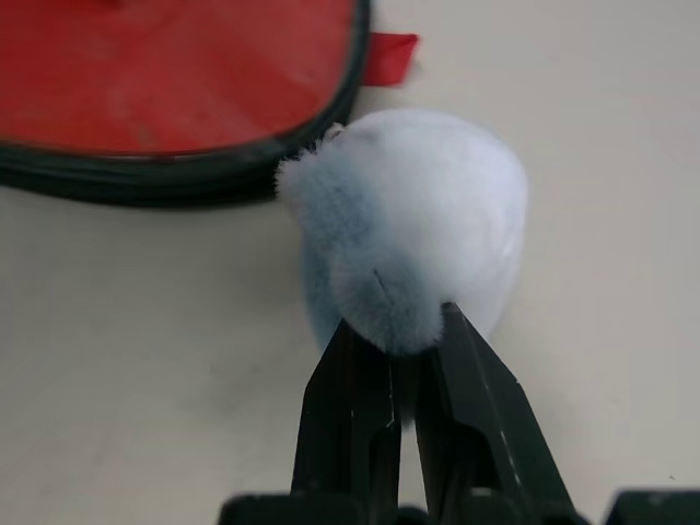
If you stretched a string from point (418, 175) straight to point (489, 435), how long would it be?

about 2.2 inches

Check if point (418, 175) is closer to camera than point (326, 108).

yes

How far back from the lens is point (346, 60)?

about 7.9 inches

